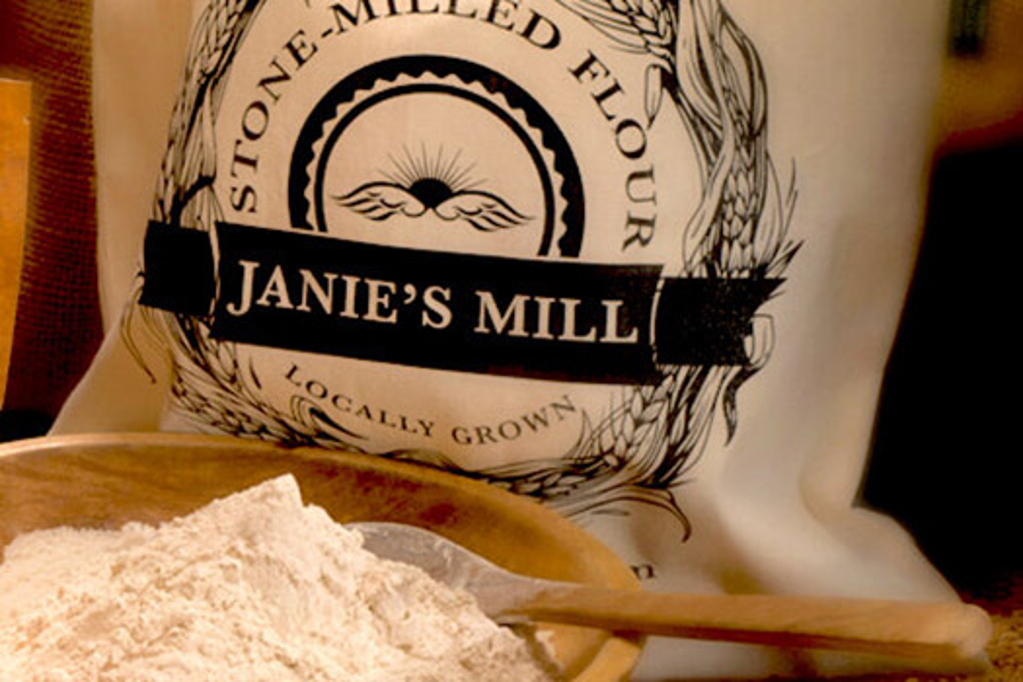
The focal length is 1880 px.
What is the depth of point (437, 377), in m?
0.755
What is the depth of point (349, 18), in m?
0.752
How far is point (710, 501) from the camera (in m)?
0.775
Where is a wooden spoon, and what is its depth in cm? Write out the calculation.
Location: (698, 610)
Edge pixels: (365, 546), (979, 645)
Size in the image = √((979 − 365)² + (645 − 546)²) = 622 px
Real size ≈ 22.0 cm
Depth = focal length × real size ÷ size in the image = 1880 × 22.0 ÷ 622 = 66.5 cm
